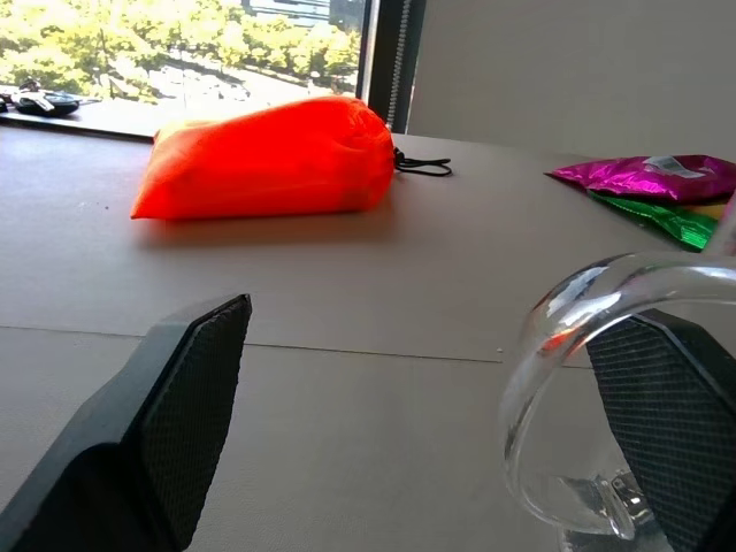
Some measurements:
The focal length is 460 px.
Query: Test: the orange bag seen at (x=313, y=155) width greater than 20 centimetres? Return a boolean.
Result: false
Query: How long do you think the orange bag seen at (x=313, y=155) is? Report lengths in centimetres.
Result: 15.9
